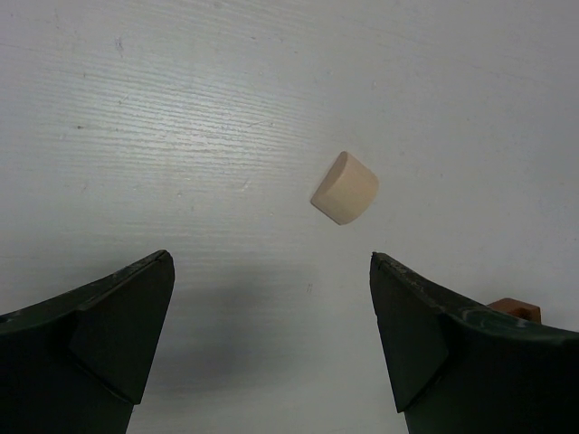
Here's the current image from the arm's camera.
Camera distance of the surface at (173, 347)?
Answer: 0.222 m
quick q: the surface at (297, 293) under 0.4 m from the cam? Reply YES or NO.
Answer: YES
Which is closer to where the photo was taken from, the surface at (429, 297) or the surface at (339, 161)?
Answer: the surface at (429, 297)
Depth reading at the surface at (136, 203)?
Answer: 0.209 m
